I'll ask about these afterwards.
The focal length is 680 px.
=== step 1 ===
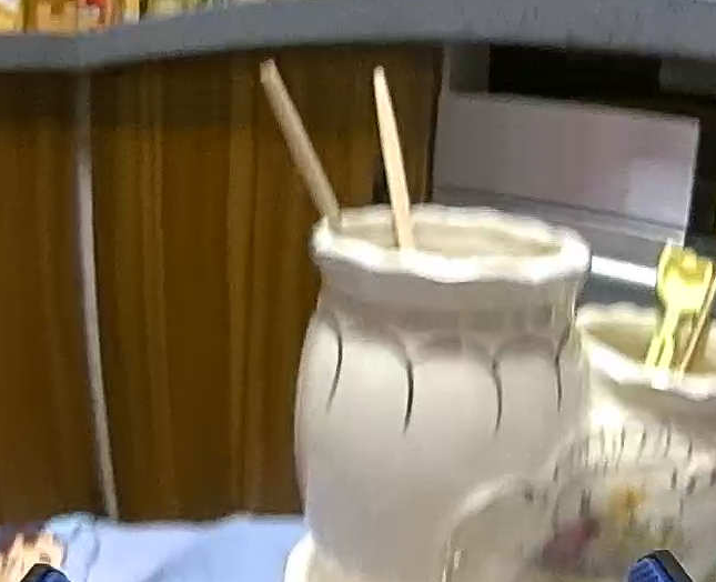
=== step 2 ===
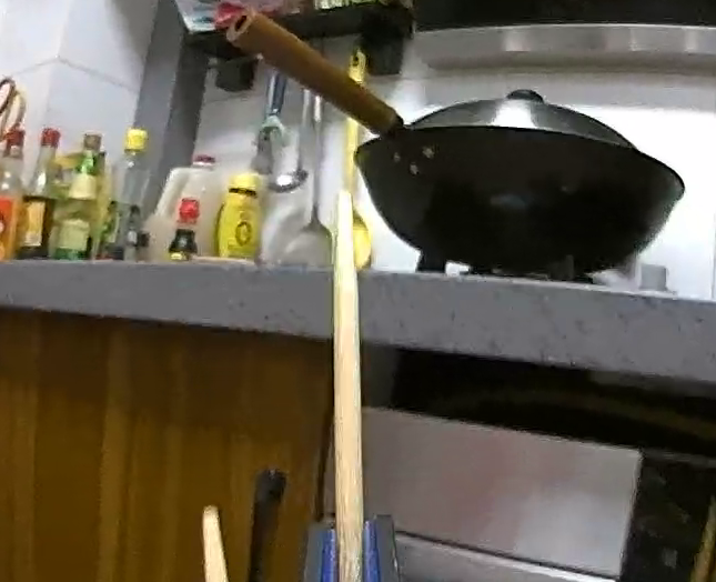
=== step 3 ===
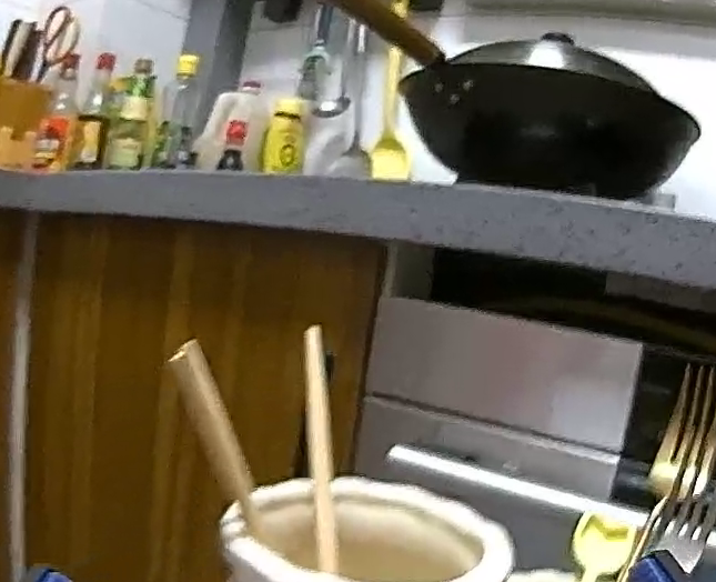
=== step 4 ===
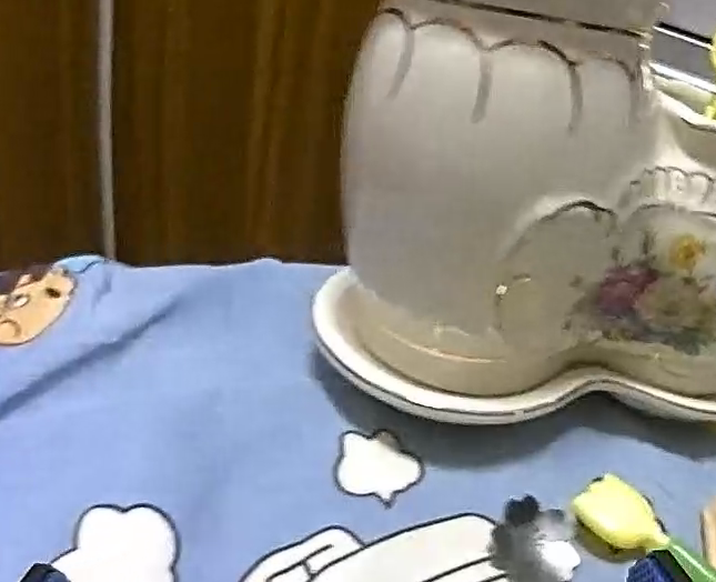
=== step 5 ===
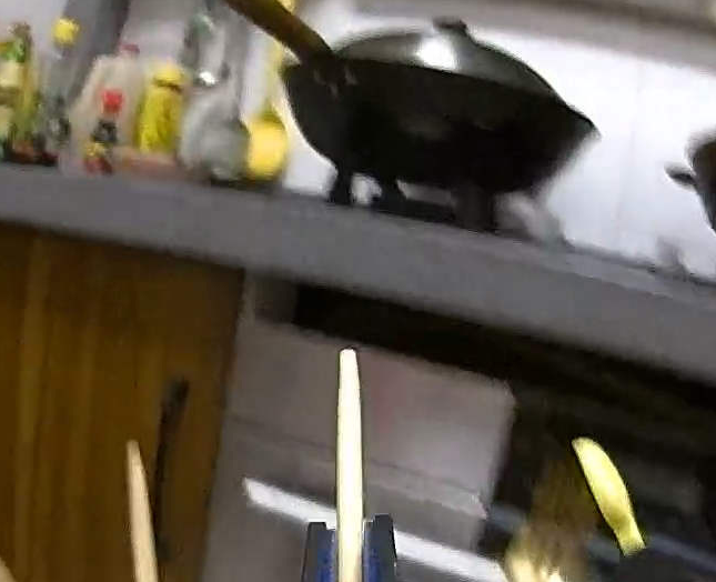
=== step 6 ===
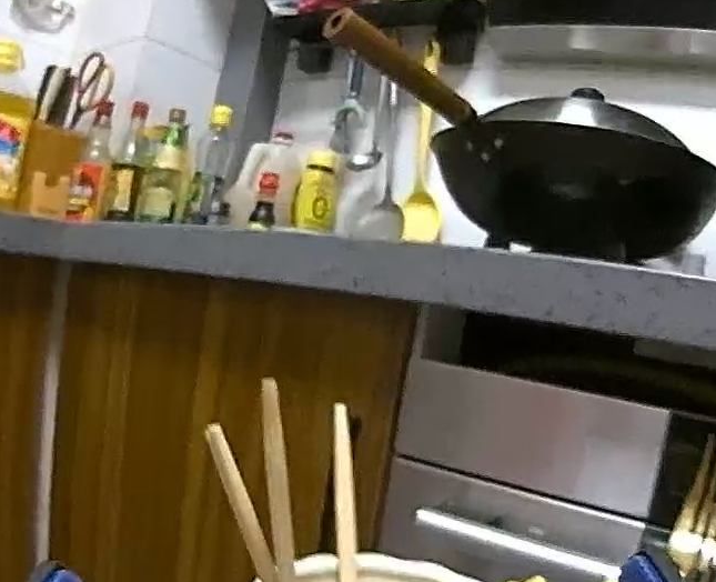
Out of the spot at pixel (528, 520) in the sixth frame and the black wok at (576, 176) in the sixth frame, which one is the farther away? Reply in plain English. That's the black wok at (576, 176) in the sixth frame.
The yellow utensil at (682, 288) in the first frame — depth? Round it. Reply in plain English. It's roughly 0.26 meters from the lens.
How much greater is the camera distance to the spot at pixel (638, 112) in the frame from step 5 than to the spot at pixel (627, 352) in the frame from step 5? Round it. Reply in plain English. About 0.54 meters further away.
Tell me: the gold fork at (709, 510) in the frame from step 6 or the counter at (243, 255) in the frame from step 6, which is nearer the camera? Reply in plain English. Going with the gold fork.
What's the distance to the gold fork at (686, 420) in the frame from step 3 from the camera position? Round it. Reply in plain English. It's roughly 0.27 meters from the lens.
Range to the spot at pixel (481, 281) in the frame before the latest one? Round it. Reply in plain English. It's about 0.39 meters away.
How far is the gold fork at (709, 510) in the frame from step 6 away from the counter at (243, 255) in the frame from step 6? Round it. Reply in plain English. roughly 0.42 meters
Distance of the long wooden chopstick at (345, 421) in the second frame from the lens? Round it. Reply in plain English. It's 0.15 meters away.
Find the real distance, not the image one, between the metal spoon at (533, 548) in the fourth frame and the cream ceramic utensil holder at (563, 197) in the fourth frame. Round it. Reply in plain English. Best guess: 0.10 meters.
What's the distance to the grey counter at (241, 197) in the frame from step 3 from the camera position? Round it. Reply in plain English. Its depth is about 0.55 meters.
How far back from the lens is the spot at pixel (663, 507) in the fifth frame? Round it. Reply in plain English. Roughly 0.38 meters from the viewpoint.
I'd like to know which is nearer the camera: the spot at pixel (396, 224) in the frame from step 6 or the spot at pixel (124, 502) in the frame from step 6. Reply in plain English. The spot at pixel (124, 502) in the frame from step 6 is closer.
